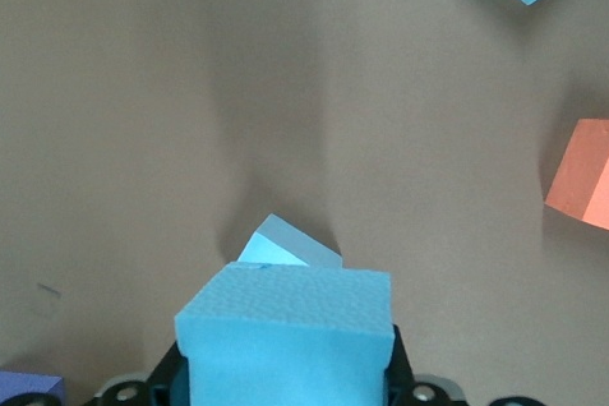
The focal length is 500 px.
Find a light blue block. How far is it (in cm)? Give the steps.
Pixel: (285, 345)
Edge pixels: (190, 373), (384, 379)
Size in the image = √((384 - 190)² + (379 - 373)²) = 194 px
Real size ≈ 5.2 cm
Distance = focal length × real size / size in the image = 500 × 5.2 / 194 = 13.4 cm
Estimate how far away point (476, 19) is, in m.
0.332
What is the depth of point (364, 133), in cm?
34.7
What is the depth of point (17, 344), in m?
0.385
